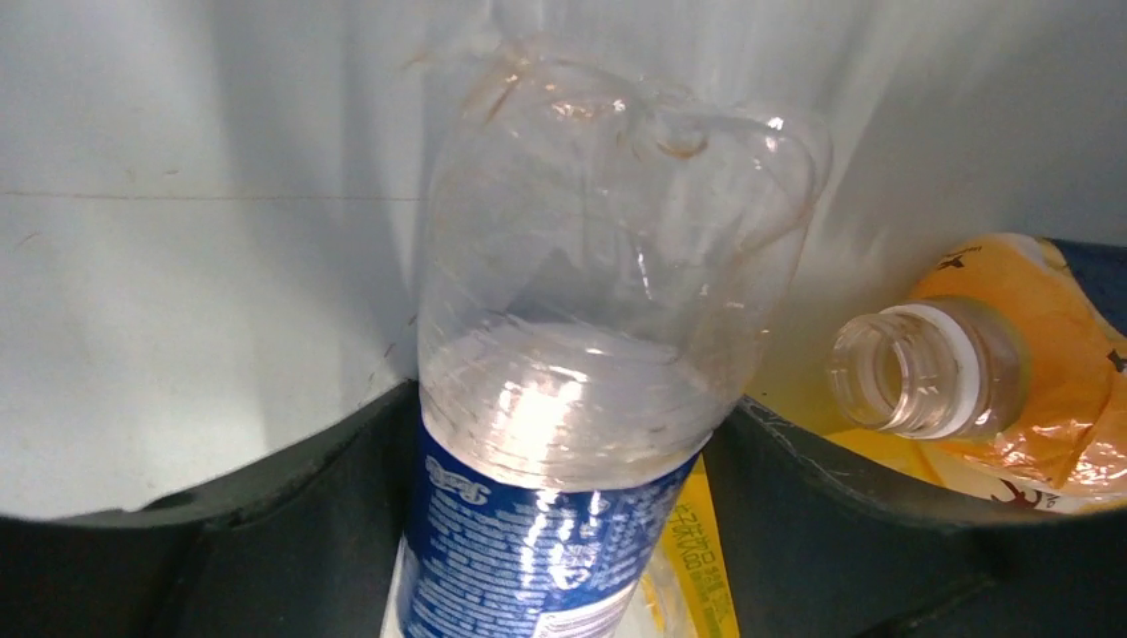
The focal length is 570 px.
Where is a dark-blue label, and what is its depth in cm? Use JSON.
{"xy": [526, 558], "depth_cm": 11.4}
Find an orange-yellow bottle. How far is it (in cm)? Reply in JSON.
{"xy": [980, 371], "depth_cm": 11.8}
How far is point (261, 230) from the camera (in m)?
0.118
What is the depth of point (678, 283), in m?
0.135
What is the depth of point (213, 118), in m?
0.104
